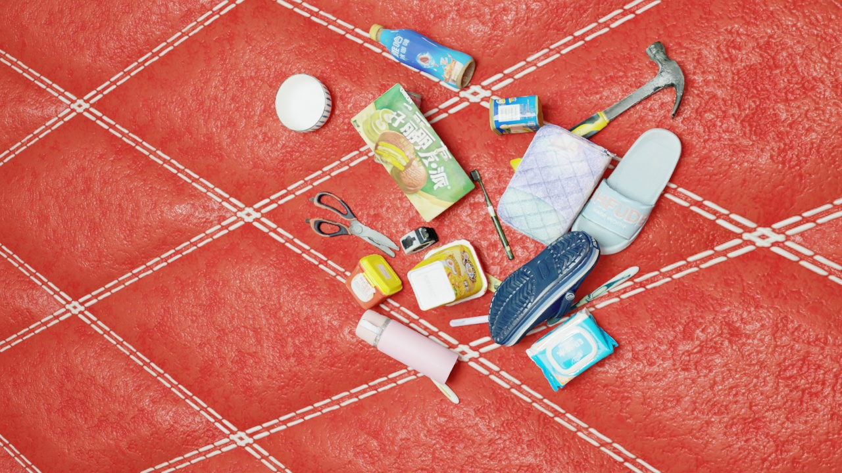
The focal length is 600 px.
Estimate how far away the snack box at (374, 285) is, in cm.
118.9
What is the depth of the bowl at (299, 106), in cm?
123.6
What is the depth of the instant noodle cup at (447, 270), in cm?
110.3
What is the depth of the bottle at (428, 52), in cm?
115.4
